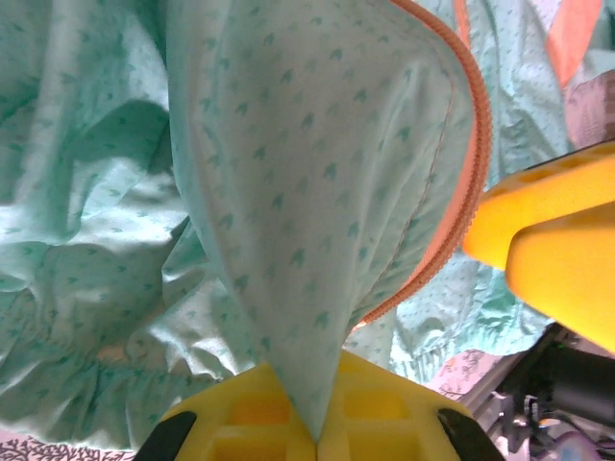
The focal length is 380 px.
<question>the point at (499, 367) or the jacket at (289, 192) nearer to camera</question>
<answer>That would be the jacket at (289, 192).</answer>
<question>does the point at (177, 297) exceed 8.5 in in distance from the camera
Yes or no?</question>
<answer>no</answer>
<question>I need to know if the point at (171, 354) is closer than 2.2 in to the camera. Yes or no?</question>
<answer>no</answer>
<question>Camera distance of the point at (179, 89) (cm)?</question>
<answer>Around 8.6 cm.</answer>
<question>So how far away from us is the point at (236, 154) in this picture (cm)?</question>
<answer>Its depth is about 7.8 cm.</answer>
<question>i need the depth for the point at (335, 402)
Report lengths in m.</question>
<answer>I'd say 0.067 m.</answer>
